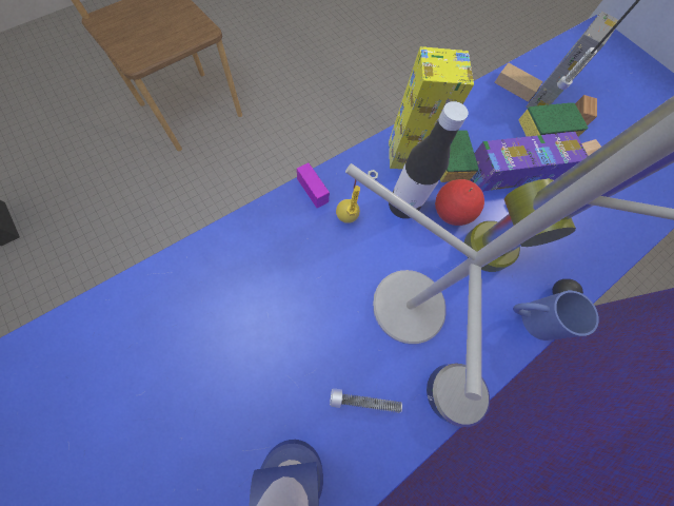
Prompt: What's the z-distance of the box at (518, 82) from the camera?
a. 69.3cm b. 38.7cm
Response: a

Prompt: What distance separates the box at (518, 82) from the bolt at (363, 402)?
a. 136.5cm b. 73.8cm c. 39.9cm
Response: b

Prompt: From where the camera stands, is the bolt at (363, 402) or the block at (313, 185) closer?
a. the bolt b. the block
Response: a

